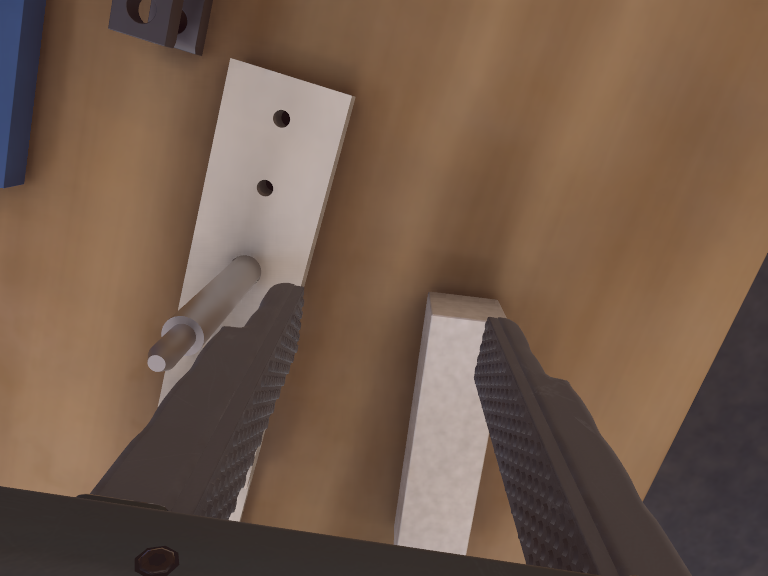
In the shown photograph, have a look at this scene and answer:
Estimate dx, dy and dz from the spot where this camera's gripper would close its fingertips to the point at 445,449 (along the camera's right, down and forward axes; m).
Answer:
(0.031, 0.071, 0.115)

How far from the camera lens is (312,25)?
30.1 cm

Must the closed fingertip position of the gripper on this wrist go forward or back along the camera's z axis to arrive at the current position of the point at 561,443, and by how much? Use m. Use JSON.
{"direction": "back", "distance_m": 0.080}

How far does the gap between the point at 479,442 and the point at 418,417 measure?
0.118ft

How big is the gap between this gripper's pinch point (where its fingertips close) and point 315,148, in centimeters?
12.6

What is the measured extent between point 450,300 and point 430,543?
0.458 feet

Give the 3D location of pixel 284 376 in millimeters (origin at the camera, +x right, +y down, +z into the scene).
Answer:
(-31, 27, 186)

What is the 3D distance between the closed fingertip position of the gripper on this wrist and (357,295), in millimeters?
135

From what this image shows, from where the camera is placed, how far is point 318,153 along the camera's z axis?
295 millimetres

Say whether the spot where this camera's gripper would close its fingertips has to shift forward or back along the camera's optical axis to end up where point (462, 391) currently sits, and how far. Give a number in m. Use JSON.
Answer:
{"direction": "forward", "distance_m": 0.105}

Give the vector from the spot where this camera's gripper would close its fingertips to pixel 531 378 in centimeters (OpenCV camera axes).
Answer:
(3.7, 0.8, -4.9)

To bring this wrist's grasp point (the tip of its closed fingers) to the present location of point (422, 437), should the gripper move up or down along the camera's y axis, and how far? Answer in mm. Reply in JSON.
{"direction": "down", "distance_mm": 65}

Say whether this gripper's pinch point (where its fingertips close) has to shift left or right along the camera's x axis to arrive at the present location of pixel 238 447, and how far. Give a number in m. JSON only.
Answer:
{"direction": "left", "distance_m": 0.032}

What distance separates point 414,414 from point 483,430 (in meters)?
0.039

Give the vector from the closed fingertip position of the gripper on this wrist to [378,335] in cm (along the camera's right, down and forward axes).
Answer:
(-0.6, 1.2, 14.0)

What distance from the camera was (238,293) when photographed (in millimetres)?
271

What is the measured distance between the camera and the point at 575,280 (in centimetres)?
33.5

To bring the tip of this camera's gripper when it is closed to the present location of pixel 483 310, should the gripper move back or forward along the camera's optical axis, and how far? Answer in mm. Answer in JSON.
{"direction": "forward", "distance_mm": 109}

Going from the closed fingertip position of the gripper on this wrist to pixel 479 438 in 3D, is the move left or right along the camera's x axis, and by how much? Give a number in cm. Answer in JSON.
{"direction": "right", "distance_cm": 4.9}

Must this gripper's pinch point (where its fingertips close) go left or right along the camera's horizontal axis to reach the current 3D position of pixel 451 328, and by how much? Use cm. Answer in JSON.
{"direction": "right", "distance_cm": 3.2}
